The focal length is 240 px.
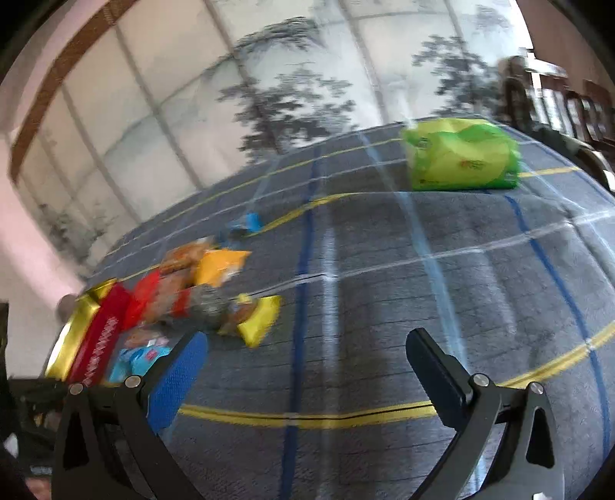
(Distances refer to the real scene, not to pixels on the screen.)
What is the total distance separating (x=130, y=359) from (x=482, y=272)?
0.967 ft

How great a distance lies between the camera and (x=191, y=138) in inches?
36.70

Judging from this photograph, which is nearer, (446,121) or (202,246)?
(446,121)

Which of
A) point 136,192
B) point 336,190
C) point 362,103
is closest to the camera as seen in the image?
point 336,190

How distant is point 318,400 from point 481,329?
0.354 feet

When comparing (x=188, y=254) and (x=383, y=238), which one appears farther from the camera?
(x=188, y=254)

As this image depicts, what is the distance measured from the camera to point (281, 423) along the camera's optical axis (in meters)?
0.118

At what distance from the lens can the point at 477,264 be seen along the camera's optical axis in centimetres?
14.2

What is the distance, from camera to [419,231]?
0.599ft

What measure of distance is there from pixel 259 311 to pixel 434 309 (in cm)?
12.4

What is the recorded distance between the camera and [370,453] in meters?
0.088

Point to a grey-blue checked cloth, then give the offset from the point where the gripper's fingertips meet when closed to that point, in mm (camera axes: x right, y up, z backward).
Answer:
(384, 289), offset (55, 17, -33)

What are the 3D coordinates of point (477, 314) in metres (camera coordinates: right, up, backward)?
(0.108, -0.033, -0.118)

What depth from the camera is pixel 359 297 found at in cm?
16.6

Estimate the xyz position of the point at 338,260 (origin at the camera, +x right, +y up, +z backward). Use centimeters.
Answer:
(2.7, 0.1, -20.1)

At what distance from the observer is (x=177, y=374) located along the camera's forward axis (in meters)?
0.075

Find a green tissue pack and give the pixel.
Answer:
(461,154)

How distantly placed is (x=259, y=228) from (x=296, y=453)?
0.834ft

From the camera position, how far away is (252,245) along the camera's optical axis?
10.82 inches
